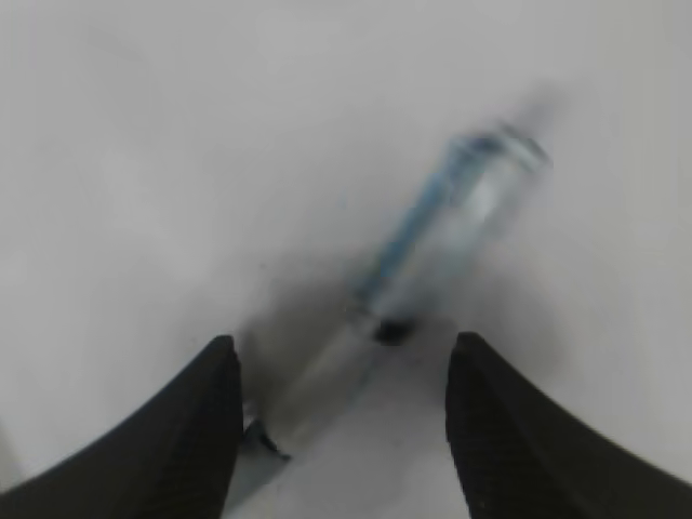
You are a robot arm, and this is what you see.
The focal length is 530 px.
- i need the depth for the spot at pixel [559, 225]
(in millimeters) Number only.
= 118
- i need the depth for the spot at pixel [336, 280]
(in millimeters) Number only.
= 119
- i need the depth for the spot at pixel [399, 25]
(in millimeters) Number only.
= 111
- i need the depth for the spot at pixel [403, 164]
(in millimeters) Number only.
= 116
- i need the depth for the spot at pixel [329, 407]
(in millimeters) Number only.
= 124
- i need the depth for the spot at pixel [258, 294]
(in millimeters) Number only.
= 119
